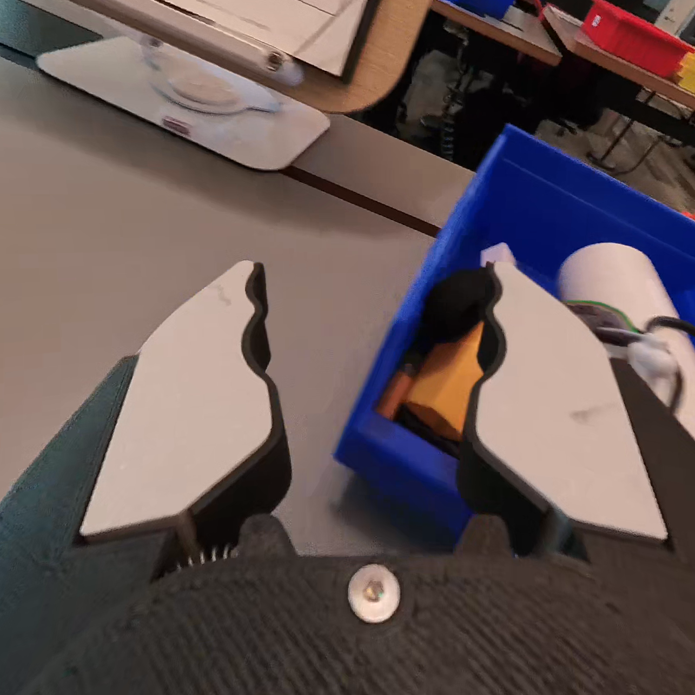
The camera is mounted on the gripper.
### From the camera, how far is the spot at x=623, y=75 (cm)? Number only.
117.4

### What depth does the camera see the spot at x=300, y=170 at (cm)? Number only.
38.2

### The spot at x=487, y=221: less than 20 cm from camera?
No.

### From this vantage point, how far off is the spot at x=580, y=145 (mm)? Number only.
3103

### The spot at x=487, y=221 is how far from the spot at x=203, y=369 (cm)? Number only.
35.2

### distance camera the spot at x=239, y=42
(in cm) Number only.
25.1

